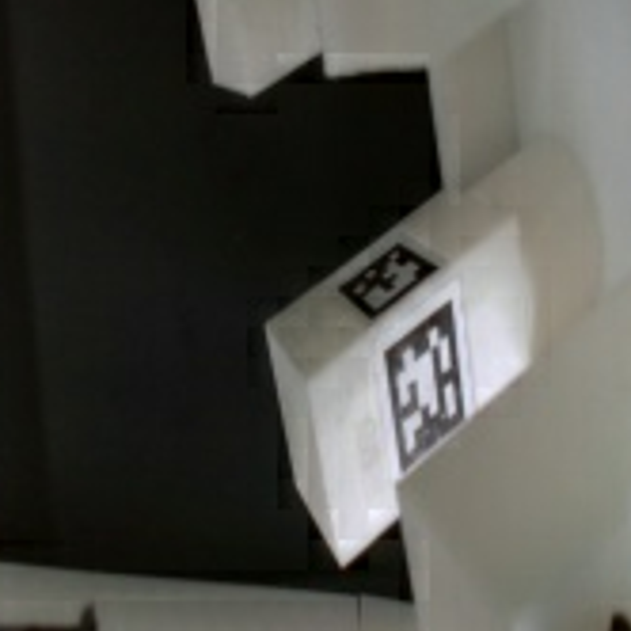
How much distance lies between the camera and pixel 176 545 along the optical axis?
0.225 m

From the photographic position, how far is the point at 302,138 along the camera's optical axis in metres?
0.196

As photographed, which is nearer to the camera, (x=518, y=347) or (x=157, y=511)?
(x=518, y=347)

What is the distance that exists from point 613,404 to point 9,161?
18.6 cm

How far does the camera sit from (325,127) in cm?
19.5

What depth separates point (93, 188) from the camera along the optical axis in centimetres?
20.2

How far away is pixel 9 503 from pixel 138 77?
10.6 centimetres

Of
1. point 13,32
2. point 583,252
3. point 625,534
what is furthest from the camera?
point 13,32

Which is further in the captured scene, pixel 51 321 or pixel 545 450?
pixel 51 321

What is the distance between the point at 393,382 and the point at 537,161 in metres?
0.059

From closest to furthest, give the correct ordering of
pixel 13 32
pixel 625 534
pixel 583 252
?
pixel 625 534 → pixel 583 252 → pixel 13 32

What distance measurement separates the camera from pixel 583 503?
10.1 cm

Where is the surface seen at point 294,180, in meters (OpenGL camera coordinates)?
(-0.007, 0.025, -0.198)

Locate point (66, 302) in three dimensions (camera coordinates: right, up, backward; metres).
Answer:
(-0.087, 0.003, -0.210)

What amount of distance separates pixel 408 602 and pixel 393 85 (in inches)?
4.19

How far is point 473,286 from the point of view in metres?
0.166

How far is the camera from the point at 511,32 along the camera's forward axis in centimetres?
18.0

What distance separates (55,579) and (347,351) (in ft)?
0.442

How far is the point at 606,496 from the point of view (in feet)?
0.329

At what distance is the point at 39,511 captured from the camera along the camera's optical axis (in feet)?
0.740

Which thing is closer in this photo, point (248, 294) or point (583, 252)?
point (583, 252)

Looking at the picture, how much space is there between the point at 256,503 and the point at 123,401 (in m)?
0.052

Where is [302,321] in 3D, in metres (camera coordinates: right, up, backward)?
(-0.004, -0.001, -0.170)
